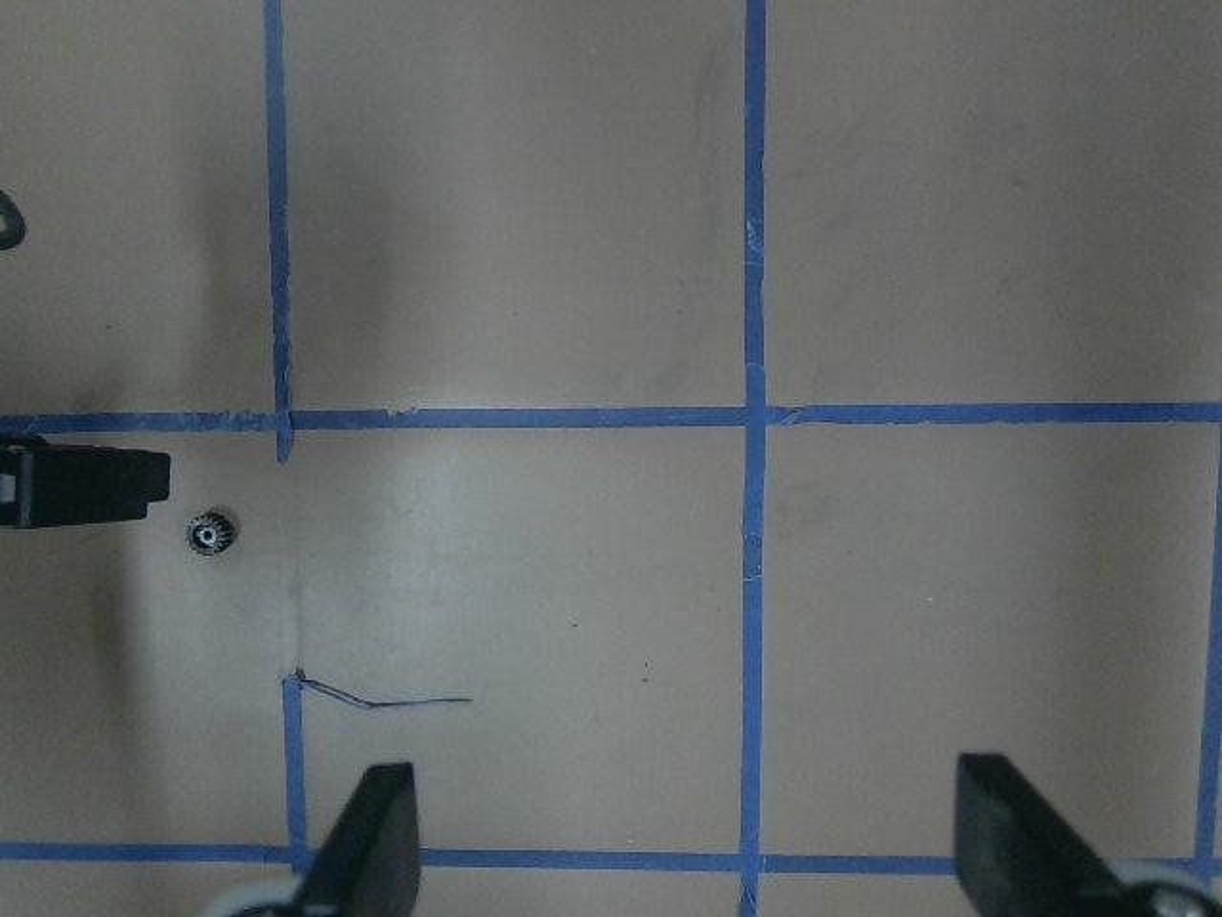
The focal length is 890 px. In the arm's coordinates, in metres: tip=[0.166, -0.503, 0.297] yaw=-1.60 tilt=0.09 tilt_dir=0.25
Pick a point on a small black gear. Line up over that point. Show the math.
Small black gear: pixel (210, 533)
Going straight down, the gripper lands at: (656, 557)
Error right in the picture ≈ -0.236 m
Error up in the picture ≈ 0.016 m
Picture right, in the arm's axes = (cos(yaw), sin(yaw)) = (cos(-1.60), sin(-1.60)) = (-0.029, -1.000)
Picture up, in the arm's axes = (-sin(yaw), cos(yaw)) = (1.000, -0.029)
Move = error right × picture right + error up × picture up = -0.236 × (-0.029, -1.000) + 0.016 × (1.000, -0.029) = (0.023, 0.236) m
Target = tip + move = (0.166, -0.503) + (0.023, 0.236) = (0.189, -0.267) m
Length of the move = √(0.023² + 0.236²) = 0.237 m
Lined up before moving (within 0.02 m)? 0.237 ≥ 0.02, so no
